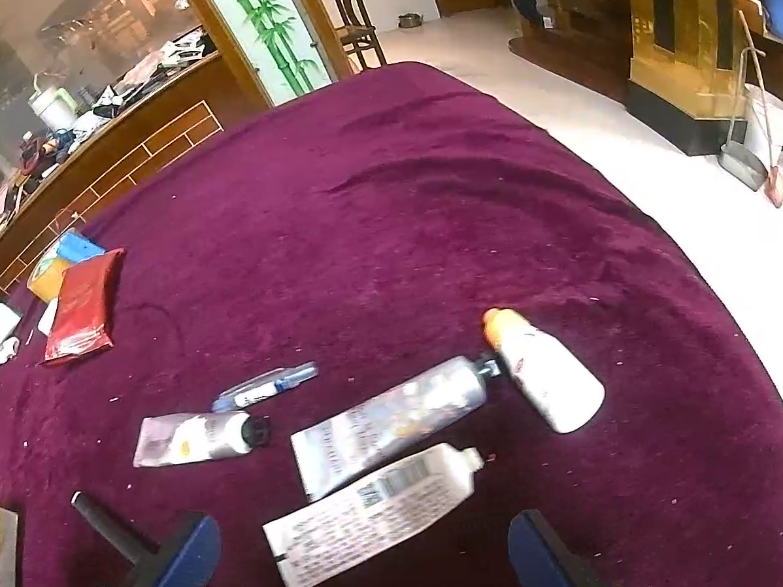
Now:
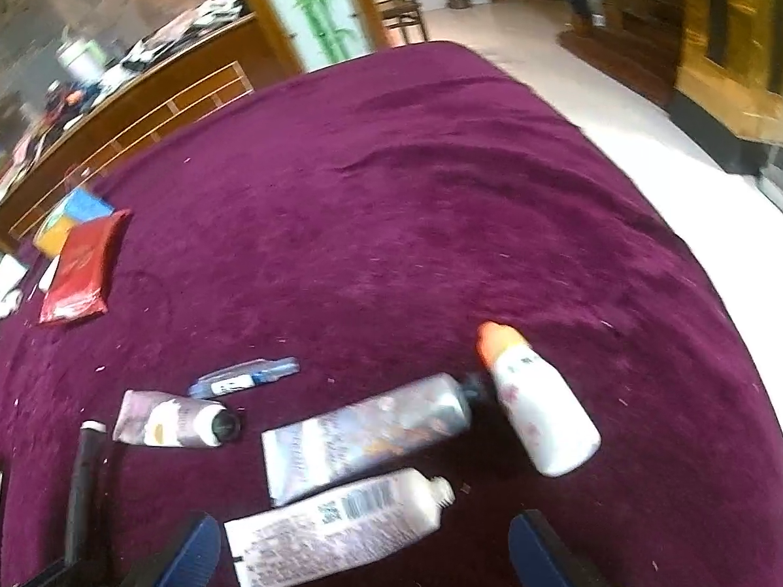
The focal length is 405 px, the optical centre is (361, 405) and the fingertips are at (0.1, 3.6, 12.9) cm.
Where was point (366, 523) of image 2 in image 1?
[407, 498]
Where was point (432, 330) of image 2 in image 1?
[439, 323]
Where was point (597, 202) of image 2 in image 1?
[571, 194]
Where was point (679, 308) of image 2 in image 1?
[657, 276]
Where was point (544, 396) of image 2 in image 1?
[550, 363]
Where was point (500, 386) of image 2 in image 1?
[510, 361]
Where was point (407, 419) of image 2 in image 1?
[431, 400]
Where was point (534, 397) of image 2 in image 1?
[542, 366]
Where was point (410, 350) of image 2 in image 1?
[421, 343]
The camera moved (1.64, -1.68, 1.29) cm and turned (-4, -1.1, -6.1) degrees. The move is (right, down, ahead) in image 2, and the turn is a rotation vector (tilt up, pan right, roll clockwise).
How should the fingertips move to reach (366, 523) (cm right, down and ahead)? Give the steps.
Same point in image 1: (407, 498)
Lens distortion: small
Corrected for the turn = (407, 498) rotated by (4, 1.1, 6.1) degrees = (406, 474)
Disparity in y = 474 - 523 = -49 px
Pixels from centre = 474 - 405 = 69 px
Depth = (focal length * move down - pixels from centre * move ahead) / disparity = (405 * (-1.68) - 69 * 1.29) / (-49) = (-680.4 - 89.01) / (-49) = -769.41 / (-49) = 15.7 cm
Right of the camera = (x - centre x) * depth / focal length = (366 - 361) * 15.7 / 405 = 0.2 cm
Down from the camera = (y - centre y) * depth / focal length = (523 - 405) * 15.7 / 405 = 4.6 cm
From the fingertips = (right, down, depth) - fingertips = (0.2, 4.6, 15.7) - (0.1, 3.6, 12.9) = (0.1, 1.0, 2.8) cm
Between the fingers? no
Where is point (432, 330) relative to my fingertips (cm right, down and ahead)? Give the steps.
Same point in image 1: (439, 323)
Lens distortion: small
Corrected for the turn = (439, 323) rotated by (4, 1.1, 6.1) degrees = (458, 302)
Disparity in y = 302 - 330 = -28 px
Pixels from centre = 302 - 405 = -103 px
Depth = (focal length * move down - pixels from centre * move ahead) / disparity = (405 * (-1.68) - (-103) * 1.29) / (-28) = (-680.4 - (-132.87)) / (-28) = -547.53 / (-28) = 19.6 cm
Right of the camera = (x - centre x) * depth / focal length = (432 - 361) * 19.6 / 405 = 3.4 cm
Down from the camera = (y - centre y) * depth / focal length = (330 - 405) * 19.6 / 405 = -3.6 cm
From the fingertips = (right, down, depth) - fingertips = (3.4, -3.6, 19.6) - (0.1, 3.6, 12.9) = (3.3, -7.2, 6.7) cm
Between the fingers? no
